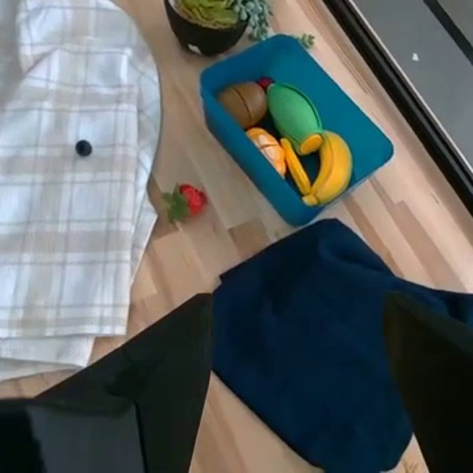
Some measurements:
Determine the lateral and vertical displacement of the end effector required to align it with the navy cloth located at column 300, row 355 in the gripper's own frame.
right 2.3 centimetres, down 18.8 centimetres

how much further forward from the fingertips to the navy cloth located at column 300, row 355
about 24.0 centimetres

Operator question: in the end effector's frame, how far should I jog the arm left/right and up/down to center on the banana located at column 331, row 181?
right 6.0 centimetres, down 4.8 centimetres

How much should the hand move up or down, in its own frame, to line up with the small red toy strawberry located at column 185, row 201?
down 5.7 centimetres

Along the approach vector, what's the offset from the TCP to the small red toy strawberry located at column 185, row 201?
about 30.3 centimetres

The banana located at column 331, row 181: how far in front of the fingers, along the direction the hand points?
about 34.5 centimetres

